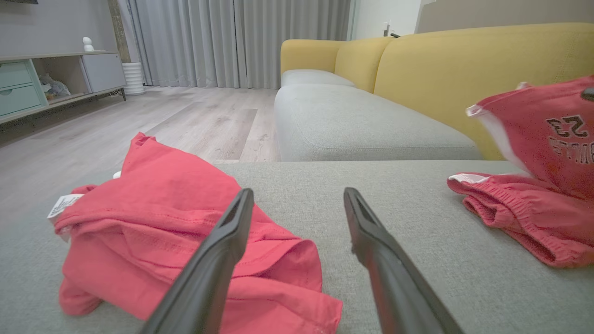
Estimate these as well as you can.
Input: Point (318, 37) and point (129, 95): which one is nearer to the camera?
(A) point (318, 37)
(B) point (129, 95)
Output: (B)
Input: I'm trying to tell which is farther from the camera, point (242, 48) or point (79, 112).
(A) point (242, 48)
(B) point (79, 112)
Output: (A)
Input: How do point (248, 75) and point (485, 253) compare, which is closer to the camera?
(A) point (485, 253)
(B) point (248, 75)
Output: (A)
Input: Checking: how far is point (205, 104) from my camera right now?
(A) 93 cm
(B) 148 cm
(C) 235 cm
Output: (C)
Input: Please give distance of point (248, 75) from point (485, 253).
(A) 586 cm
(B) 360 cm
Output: (B)
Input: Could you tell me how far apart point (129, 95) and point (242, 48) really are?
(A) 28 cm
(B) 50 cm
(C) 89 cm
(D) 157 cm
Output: (D)
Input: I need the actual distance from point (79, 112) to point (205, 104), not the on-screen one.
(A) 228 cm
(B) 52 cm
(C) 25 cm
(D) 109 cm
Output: (D)
